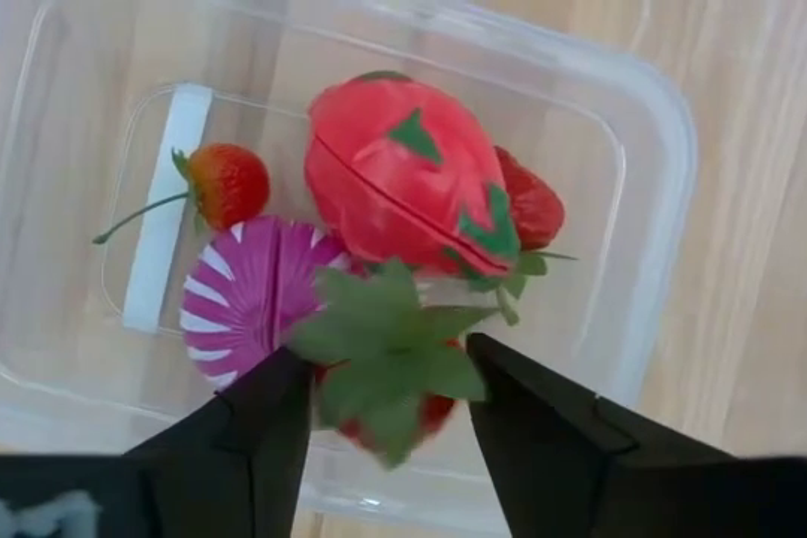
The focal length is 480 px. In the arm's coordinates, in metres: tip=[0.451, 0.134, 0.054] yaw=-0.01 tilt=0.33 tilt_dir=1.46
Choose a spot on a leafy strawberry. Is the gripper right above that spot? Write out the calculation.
Leafy strawberry: at (375, 372)
Going straight down, the gripper lands at: (387, 353)
Gap right in the picture: about -0.005 m
Gap up in the picture: about 0.000 m
Picture right, in the arm's axes = (cos(yaw), sin(yaw)) = (cos(-0.01), sin(-0.01)) = (1.000, -0.010)
Picture up, in the arm's axes = (-sin(yaw), cos(yaw)) = (0.010, 1.000)
Move = gap right * picture right + gap up * picture up = -0.005 * (1.000, -0.010) + 0.000 * (0.010, 1.000) = (-0.005, 0.000) m
Target = tip + move = (0.451, 0.134) + (-0.005, 0.000) = (0.446, 0.134) m
Length of the move = sqrt((-0.005)^2 + 0.000^2) = 0.005 m
Lined up (within 0.02 m)? 0.005 < 0.02, so yes
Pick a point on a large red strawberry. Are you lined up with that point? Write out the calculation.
Large red strawberry: at (407, 157)
Going straight down, the gripper lands at: (387, 353)
Gap right in the picture: about 0.004 m
Gap up in the picture: about 0.043 m
Picture right, in the arm's axes = (cos(yaw), sin(yaw)) = (cos(-0.01), sin(-0.01)) = (1.000, -0.010)
Picture up, in the arm's axes = (-sin(yaw), cos(yaw)) = (0.010, 1.000)
Move = gap right * picture right + gap up * picture up = 0.004 * (1.000, -0.010) + 0.043 * (0.010, 1.000) = (0.004, 0.043) m
Target = tip + move = (0.451, 0.134) + (0.004, 0.043) = (0.455, 0.177) m
Length of the move = sqrt(0.004^2 + 0.043^2) = 0.043 m
Lined up (within 0.02 m)? 0.043 >= 0.02, so no
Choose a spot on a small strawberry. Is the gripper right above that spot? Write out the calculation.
Small strawberry: at (224, 178)
Going straight down, the gripper lands at: (387, 353)
Gap right in the picture: about -0.042 m
Gap up in the picture: about 0.044 m
Picture right, in the arm's axes = (cos(yaw), sin(yaw)) = (cos(-0.01), sin(-0.01)) = (1.000, -0.010)
Picture up, in the arm's axes = (-sin(yaw), cos(yaw)) = (0.010, 1.000)
Move = gap right * picture right + gap up * picture up = -0.042 * (1.000, -0.010) + 0.044 * (0.010, 1.000) = (-0.042, 0.044) m
Target = tip + move = (0.451, 0.134) + (-0.042, 0.044) = (0.409, 0.178) m
Length of the move = sqrt((-0.042)^2 + 0.044^2) = 0.061 m
Lined up (within 0.02 m)? 0.061 >= 0.02, so no
